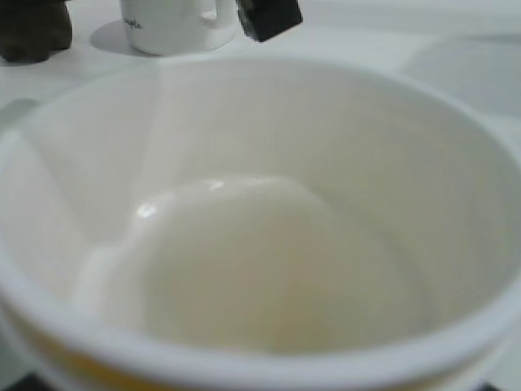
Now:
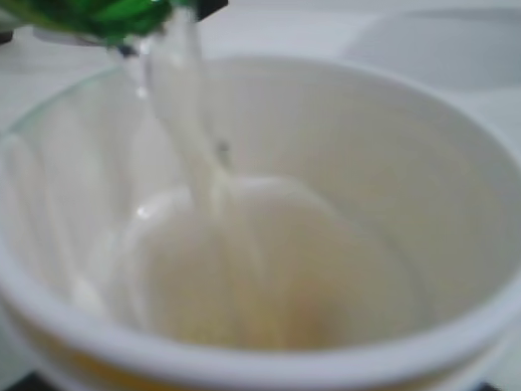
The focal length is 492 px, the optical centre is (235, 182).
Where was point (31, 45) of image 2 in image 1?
[87, 53]
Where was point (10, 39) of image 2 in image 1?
[68, 47]
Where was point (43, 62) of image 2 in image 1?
[98, 70]
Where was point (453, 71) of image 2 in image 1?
[510, 98]
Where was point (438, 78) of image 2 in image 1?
[494, 104]
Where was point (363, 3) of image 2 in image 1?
[416, 24]
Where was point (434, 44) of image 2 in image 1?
[490, 69]
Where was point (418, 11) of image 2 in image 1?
[473, 35]
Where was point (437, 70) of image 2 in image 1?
[493, 96]
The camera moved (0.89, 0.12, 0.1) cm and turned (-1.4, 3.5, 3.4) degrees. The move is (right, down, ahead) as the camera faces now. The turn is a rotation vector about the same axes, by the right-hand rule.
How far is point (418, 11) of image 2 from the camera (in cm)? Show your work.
In image 1: (473, 35)
Lens distortion: small
With the camera's turn undone = (473, 35) rotated by (1.4, -3.5, -3.4) degrees = (429, 13)
Shift in x = 429 - 418 = 11 px
Pixels from centre = 429 - 235 = 194 px
Depth = (focal length * move right - pixels from centre * move ahead) / shift = (492 * 0.89 - 194 * 0.1) / 11 = (437.88 - 19.4) / 11 = 418.48 / 11 = 38.0 cm
